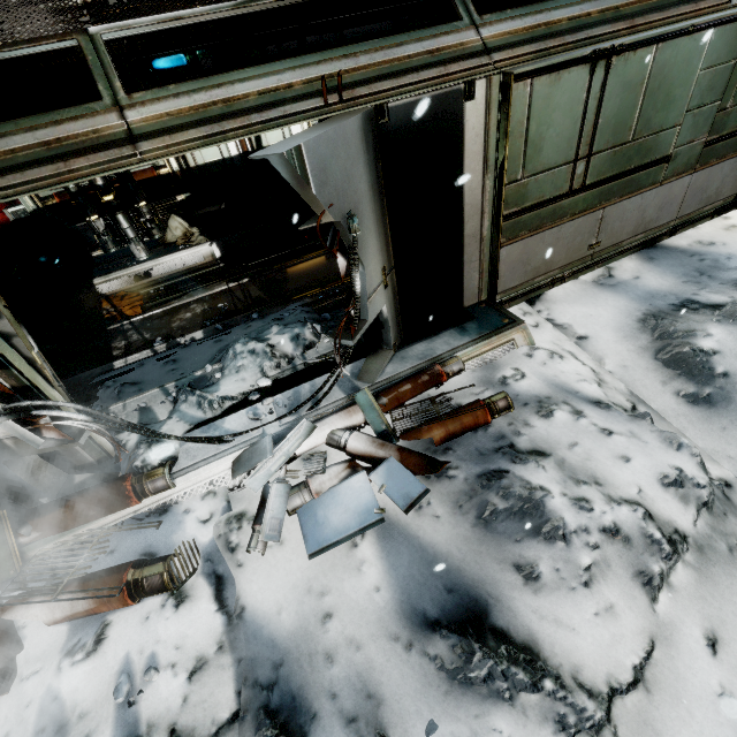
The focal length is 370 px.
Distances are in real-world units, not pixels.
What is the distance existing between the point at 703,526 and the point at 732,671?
995mm

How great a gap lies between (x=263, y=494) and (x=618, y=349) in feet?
15.7

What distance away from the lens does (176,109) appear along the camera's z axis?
3.20 m

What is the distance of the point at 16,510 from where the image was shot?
13.2 ft

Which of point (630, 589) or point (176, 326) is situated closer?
point (630, 589)

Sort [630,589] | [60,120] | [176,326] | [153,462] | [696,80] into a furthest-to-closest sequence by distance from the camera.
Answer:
1. [176,326]
2. [696,80]
3. [153,462]
4. [60,120]
5. [630,589]

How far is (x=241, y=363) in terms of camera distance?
16.7 ft

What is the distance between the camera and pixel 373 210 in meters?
3.72

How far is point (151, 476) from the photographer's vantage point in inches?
152

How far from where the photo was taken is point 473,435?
396cm

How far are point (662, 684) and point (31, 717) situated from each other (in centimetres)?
457

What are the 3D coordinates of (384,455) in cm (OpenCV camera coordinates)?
(16, 90, 382)

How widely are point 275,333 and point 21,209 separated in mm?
9744

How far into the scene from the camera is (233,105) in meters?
3.30

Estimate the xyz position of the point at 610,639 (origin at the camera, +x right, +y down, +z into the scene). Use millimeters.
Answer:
(1715, 1919, 2607)

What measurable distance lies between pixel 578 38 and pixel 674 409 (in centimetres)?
434

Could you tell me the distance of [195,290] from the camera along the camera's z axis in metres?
8.37

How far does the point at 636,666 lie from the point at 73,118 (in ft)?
19.5

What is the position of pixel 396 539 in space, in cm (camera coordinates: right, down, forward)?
(27, 163, 351)

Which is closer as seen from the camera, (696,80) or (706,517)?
(706,517)

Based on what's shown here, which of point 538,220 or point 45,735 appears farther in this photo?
point 538,220

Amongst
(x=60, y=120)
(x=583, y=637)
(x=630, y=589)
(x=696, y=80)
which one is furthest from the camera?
(x=696, y=80)

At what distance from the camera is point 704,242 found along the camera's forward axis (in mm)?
6117
